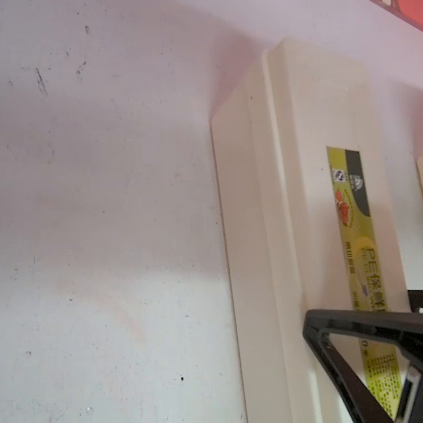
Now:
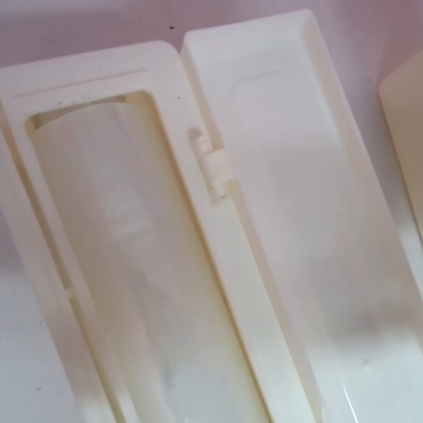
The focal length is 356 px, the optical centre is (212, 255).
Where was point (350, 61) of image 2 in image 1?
[401, 138]
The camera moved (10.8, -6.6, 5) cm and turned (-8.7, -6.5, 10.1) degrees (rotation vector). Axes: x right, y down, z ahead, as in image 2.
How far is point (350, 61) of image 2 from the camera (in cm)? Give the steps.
Match in image 1: (401, 138)
Lens distortion: small, but non-square pixels can throw off triangulation
Estimated depth ~ 29.8 cm
